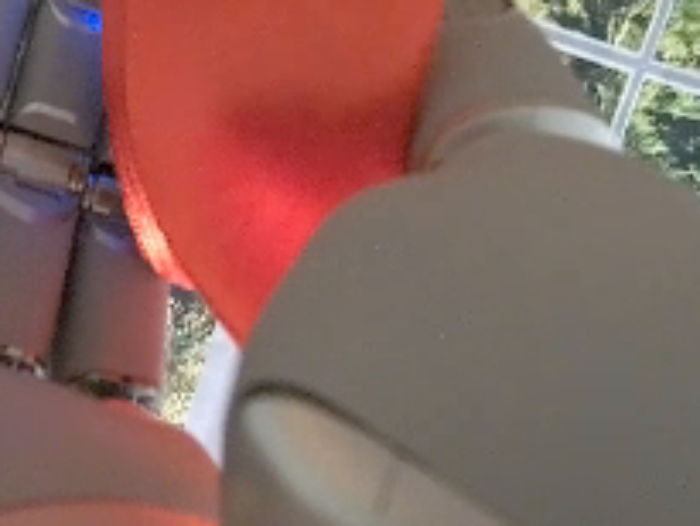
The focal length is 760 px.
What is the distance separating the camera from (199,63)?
9.7 cm

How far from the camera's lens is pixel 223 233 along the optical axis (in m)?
0.10

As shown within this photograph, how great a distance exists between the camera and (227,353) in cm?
53.3

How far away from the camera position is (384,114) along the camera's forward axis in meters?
0.10

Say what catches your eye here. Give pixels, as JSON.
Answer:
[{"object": "band", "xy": [288, 11]}]

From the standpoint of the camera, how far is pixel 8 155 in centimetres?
10.0

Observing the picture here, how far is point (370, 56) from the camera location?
0.323 ft

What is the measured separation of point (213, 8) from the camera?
0.314ft

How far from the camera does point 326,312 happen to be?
5.8 cm
